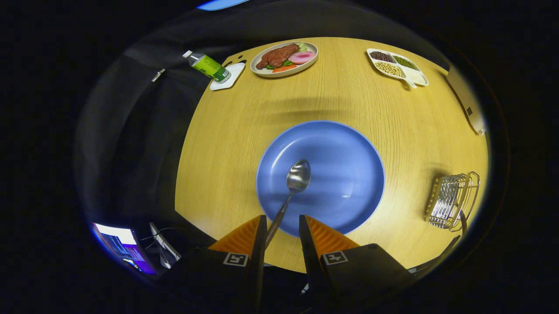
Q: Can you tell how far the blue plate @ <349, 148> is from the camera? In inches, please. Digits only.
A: 8.3
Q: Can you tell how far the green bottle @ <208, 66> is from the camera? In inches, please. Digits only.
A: 11.9
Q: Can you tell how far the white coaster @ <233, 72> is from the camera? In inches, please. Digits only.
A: 15.4
